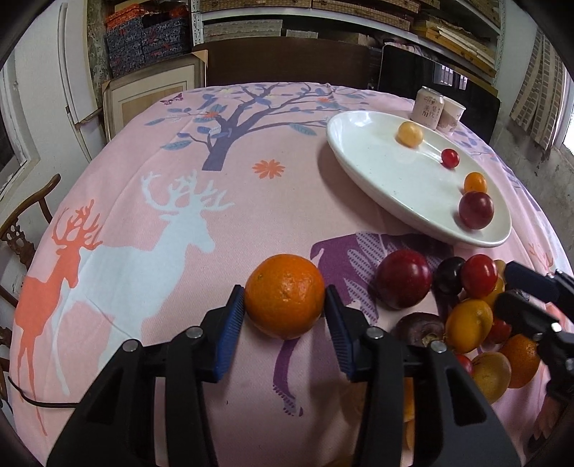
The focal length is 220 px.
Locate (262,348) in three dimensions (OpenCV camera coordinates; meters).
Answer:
(-0.012, 0.065, 0.116)

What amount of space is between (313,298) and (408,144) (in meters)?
0.288

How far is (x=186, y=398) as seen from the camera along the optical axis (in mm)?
45

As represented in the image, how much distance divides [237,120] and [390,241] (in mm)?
276

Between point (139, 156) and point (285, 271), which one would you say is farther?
point (139, 156)

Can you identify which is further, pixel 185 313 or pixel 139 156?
pixel 139 156

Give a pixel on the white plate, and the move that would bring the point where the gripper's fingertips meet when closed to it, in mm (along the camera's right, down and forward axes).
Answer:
[380, 172], offset (105, -104, 86)

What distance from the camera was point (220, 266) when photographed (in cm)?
14.9

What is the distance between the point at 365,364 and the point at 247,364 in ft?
0.237

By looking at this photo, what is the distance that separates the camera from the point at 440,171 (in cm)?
24.0

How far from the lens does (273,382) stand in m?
0.104

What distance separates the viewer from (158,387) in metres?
0.092

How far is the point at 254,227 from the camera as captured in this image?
17.2 cm

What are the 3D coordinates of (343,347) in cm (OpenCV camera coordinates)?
(2.3, 4.3, 7.7)

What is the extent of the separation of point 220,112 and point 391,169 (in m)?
0.286

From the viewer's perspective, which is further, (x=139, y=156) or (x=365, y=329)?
(x=139, y=156)

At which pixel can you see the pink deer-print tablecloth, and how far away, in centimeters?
(172, 230), 16.4 centimeters

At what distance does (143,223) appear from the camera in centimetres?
16.3

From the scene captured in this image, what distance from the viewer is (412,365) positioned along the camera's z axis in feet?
0.203
